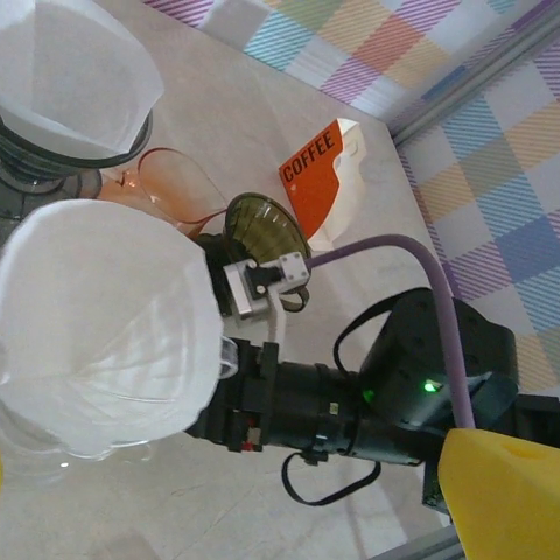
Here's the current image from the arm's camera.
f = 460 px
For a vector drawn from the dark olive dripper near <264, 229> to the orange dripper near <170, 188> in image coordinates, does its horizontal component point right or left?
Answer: left
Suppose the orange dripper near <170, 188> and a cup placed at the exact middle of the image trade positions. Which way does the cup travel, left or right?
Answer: left
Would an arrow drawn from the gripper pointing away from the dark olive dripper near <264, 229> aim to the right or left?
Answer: left
